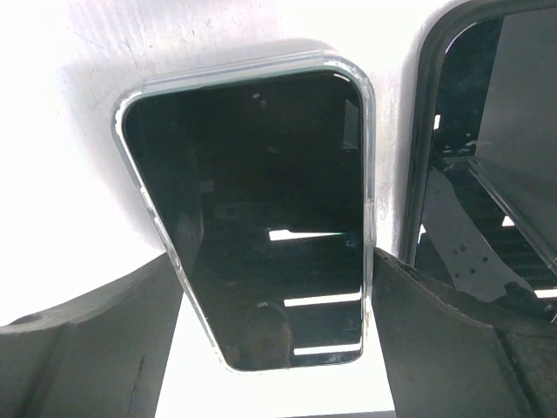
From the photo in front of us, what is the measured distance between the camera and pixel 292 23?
0.325ft

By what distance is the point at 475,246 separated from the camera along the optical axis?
0.447 feet

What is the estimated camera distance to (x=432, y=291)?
93 millimetres

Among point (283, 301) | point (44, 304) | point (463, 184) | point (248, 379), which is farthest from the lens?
point (248, 379)

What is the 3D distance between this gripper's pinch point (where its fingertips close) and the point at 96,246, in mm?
80

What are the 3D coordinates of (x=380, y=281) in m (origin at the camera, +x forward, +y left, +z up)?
(0.128, -0.038, -0.026)

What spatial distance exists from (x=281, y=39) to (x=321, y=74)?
20 millimetres

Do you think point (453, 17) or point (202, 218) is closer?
point (453, 17)

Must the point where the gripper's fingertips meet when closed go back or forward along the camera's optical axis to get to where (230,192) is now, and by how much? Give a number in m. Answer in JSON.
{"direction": "back", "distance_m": 0.035}

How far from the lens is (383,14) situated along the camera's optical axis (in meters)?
0.098

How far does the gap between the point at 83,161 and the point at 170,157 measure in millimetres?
43

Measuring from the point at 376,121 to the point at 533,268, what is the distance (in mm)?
97

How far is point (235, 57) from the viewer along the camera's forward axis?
4.12 inches

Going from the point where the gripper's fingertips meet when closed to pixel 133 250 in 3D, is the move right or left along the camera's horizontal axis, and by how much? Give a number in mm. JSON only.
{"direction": "left", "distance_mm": 64}

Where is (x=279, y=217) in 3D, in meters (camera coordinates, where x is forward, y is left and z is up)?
(0.120, 0.000, -0.001)

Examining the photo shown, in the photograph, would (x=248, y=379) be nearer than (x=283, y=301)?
No

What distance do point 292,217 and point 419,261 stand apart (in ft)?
0.203

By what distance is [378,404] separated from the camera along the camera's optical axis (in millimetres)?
239

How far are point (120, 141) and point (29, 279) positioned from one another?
4.20 inches

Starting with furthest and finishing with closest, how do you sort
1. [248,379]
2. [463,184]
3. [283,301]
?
[248,379]
[283,301]
[463,184]

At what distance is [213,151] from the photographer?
10.6 cm

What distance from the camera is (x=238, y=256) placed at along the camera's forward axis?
131mm

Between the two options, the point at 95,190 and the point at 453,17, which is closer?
the point at 453,17

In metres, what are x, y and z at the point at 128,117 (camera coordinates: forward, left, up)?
(0.100, 0.045, 0.028)

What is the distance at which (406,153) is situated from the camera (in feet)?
0.408

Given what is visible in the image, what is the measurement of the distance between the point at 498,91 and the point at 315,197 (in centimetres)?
6.3

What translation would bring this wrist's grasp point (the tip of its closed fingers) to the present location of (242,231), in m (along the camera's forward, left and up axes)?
(-0.026, 0.012, 0.011)
